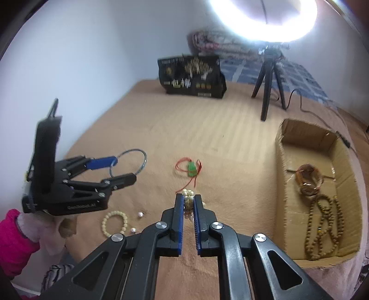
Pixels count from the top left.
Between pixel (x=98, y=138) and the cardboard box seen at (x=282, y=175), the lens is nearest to the cardboard box seen at (x=282, y=175).
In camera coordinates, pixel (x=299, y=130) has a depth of 22.5cm.
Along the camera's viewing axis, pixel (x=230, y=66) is 70.1cm out.
